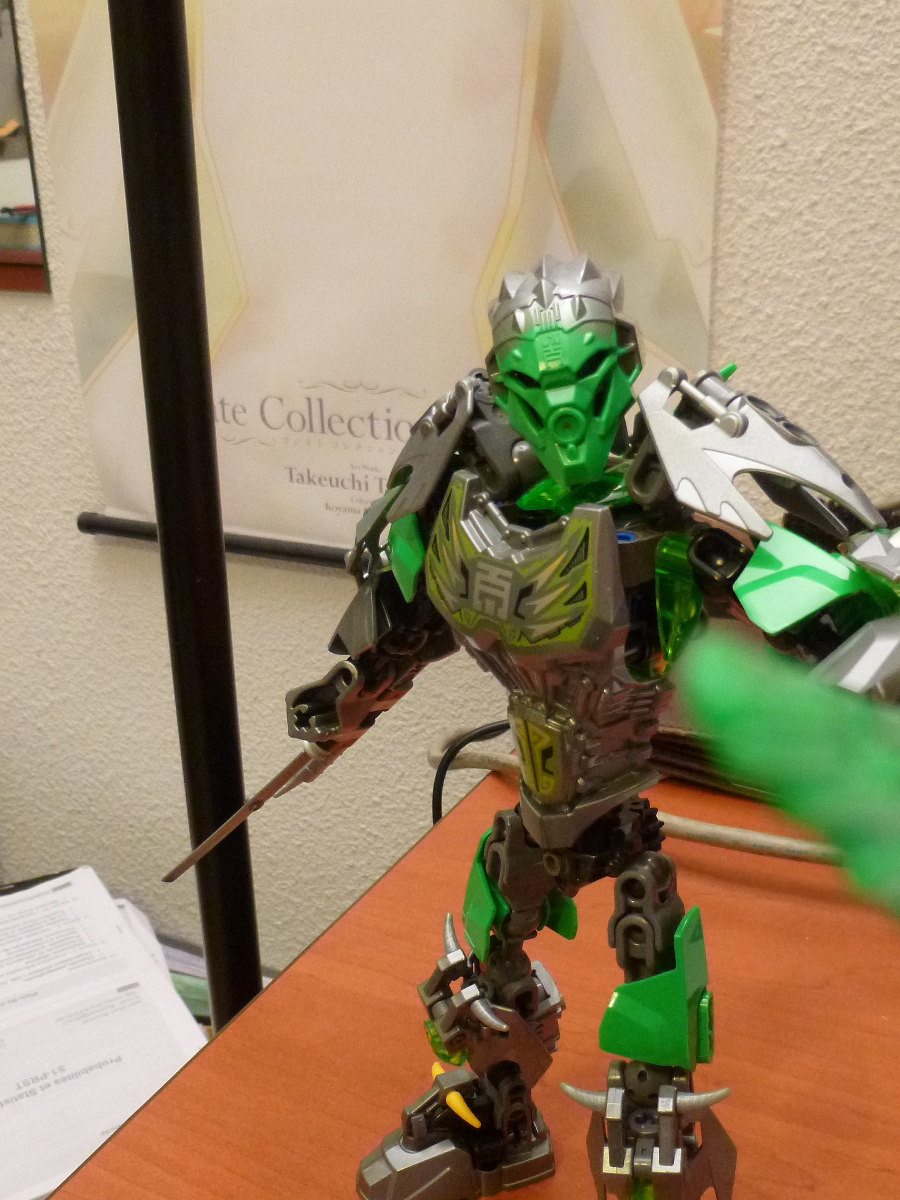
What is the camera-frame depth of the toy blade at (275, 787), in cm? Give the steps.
Edges: (170, 882), (323, 743)
Physical size parallel to the image plane: about 5.6 cm
Apparent size = sqrt((323 - 170)^2 + (882 - 743)^2) = 207 px
Focal length: about 1280 px
Distance from the camera = focal length * physical size / apparent size = 1280 * 5.6 / 207 = 34.6 cm
